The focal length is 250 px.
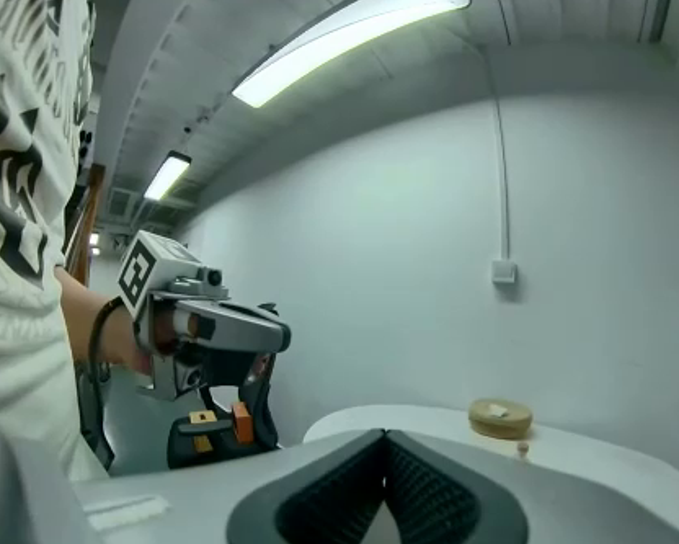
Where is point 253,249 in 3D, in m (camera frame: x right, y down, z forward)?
(-0.704, -0.194, 2.050)

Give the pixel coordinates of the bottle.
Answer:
[523,450]

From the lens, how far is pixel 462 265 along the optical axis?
96.0 centimetres

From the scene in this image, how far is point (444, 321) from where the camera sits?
971 mm

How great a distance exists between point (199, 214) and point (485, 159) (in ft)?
10.719

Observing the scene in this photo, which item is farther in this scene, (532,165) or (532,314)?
(532,165)

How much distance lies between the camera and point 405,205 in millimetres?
1188

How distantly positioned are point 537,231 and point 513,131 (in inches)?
19.26

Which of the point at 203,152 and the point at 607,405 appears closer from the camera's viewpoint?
the point at 607,405

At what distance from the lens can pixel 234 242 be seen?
2300 millimetres

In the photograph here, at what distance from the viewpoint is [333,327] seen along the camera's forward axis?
137.3cm

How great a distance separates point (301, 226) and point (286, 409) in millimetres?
1256

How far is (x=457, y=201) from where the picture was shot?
39.95 inches

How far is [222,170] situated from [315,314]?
2.347 metres

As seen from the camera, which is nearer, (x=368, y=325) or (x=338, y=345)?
(x=368, y=325)

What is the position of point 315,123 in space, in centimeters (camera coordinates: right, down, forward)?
(-20.5, -112.0, 179.3)

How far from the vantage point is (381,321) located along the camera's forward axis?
1.179 metres

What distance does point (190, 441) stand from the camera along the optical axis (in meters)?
1.040
